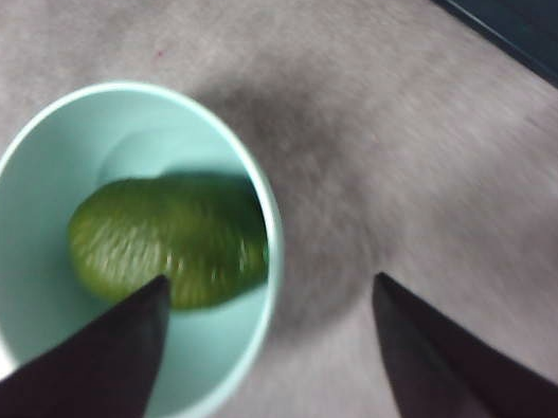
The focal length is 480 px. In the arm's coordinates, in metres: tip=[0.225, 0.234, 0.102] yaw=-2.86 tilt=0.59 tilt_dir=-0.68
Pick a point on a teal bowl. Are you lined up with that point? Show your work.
Teal bowl: pixel (106, 133)
Spot straight below the gripper: (337, 265)
Offset right in the image ≈ -0.089 m
Offset up in the image ≈ 0.053 m
Image right, in the arm's axes = (cos(yaw), sin(yaw)) = (cos(-2.86), sin(-2.86)) = (-0.961, -0.278)
Image up, in the arm's axes = (-sin(yaw), cos(yaw)) = (0.278, -0.961)
Move = offset right * image right + offset up * image up = -0.089 * (-0.961, -0.278) + 0.053 * (0.278, -0.961) = (0.100, -0.026) m
Target = tip + move = (0.225, 0.234) + (0.100, -0.026) = (0.325, 0.208) m
Distance to move = sqrt(0.100^2 + (-0.026)^2) = 0.103 m
Lined up (within 0.02 m)? 0.103 >= 0.02, so no
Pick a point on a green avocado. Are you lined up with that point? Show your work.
Green avocado: pixel (191, 229)
Spot straight below the gripper: (337, 265)
Offset right in the image ≈ -0.043 m
Offset up in the image ≈ 0.014 m
Image right, in the arm's axes = (cos(yaw), sin(yaw)) = (cos(-2.86), sin(-2.86)) = (-0.961, -0.278)
Image up, in the arm's axes = (-sin(yaw), cos(yaw)) = (0.278, -0.961)
Move = offset right * image right + offset up * image up = -0.043 * (-0.961, -0.278) + 0.014 * (0.278, -0.961) = (0.045, -0.001) m
Target = tip + move = (0.225, 0.234) + (0.045, -0.001) = (0.270, 0.233) m
Distance to move = sqrt(0.045^2 + (-0.001)^2) = 0.045 m
Lined up (within 0.02 m)? 0.045 >= 0.02, so no
